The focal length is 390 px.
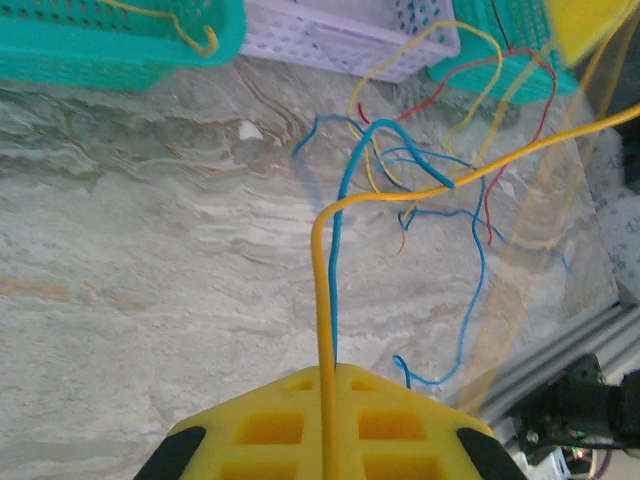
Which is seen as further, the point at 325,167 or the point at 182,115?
the point at 325,167

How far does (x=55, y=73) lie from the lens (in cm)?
24.6

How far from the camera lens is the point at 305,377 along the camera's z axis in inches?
3.28

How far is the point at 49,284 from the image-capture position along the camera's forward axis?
0.25 m

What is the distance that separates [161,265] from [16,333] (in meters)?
0.09

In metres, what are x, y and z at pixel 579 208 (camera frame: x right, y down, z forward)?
(0.405, -0.051, 0.618)

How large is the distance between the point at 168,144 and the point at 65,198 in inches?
3.22

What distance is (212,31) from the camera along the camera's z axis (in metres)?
0.22

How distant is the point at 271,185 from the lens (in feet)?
1.12

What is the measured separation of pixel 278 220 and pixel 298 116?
4.13 inches

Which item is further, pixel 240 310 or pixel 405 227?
pixel 405 227

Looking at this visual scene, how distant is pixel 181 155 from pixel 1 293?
0.15 meters

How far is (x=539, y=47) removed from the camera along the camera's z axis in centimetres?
56.5

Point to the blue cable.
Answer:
(345, 180)

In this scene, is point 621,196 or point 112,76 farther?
point 621,196

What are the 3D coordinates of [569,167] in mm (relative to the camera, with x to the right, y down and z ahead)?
(392, -117, 624)

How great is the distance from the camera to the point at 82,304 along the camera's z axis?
0.835 ft

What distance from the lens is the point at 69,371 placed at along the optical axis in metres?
0.24
